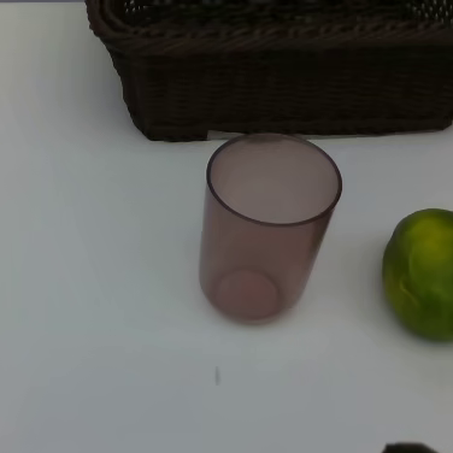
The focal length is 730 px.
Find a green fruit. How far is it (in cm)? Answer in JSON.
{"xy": [445, 270], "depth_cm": 39.9}
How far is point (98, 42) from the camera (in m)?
0.608
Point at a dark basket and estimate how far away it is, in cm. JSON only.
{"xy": [306, 66], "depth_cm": 46.8}
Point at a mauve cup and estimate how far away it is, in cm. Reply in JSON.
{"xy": [274, 189], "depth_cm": 39.4}
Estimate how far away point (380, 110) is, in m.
0.510
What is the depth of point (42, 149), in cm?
52.9
